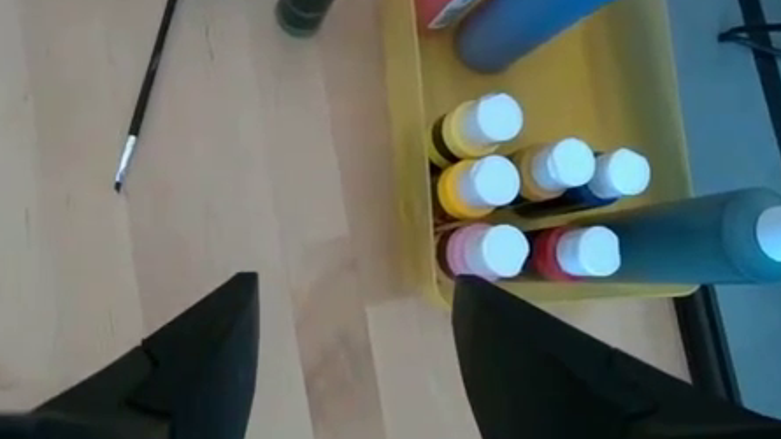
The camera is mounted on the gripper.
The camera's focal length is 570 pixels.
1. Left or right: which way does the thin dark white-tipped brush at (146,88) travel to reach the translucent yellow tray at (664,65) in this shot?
Right
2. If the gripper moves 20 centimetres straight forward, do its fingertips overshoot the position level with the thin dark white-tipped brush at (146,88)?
No
